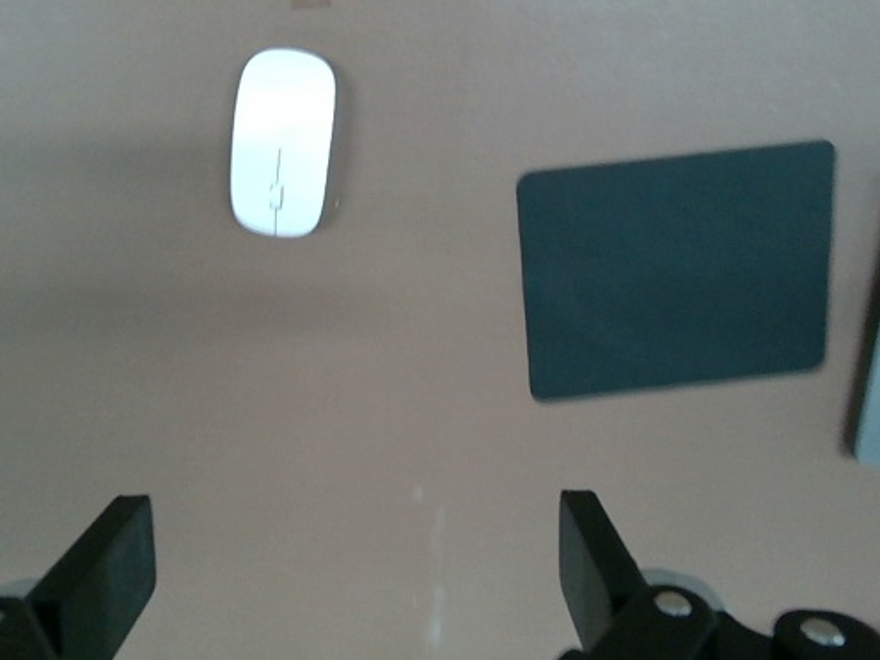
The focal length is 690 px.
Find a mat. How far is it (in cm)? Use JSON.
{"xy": [678, 270], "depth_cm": 45.6}
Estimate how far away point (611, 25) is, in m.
0.417
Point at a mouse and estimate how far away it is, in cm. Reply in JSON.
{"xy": [282, 144], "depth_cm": 41.1}
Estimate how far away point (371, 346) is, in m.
0.466
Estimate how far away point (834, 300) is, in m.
0.465
